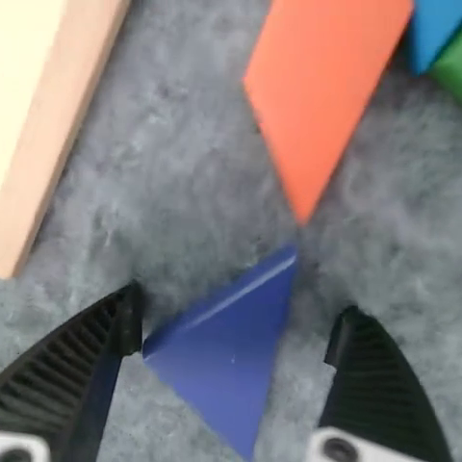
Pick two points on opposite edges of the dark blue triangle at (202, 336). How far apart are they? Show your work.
Actual size ~ 2.9 cm
Opposite edges: (163, 326), (274, 354)
Size in the image = sqrt((274 - 163)**2 + (354 - 326)**2) = 114 px
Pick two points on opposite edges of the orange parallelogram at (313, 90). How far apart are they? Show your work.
Actual size ~ 2.5 cm
Opposite edges: (251, 59), (361, 114)
Size in the image = sqrt((361 - 251)**2 + (114 - 59)**2) = 123 px
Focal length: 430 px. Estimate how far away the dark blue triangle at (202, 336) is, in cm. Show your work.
Depth = focal length * actual size / size in the image = 430 * 2.9 / 114 = 10.9 cm
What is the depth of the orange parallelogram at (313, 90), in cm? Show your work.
Depth = focal length * actual size / size in the image = 430 * 2.5 / 123 = 8.7 cm
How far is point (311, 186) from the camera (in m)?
0.095
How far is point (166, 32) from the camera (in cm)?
9.4
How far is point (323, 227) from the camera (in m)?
0.107
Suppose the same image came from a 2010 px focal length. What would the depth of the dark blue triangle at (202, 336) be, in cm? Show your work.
Depth = focal length * actual size / size in the image = 2010 * 2.9 / 114 = 51.1 cm
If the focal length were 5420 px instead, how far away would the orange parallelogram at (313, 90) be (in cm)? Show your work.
Depth = focal length * actual size / size in the image = 5420 * 2.5 / 123 = 110.2 cm
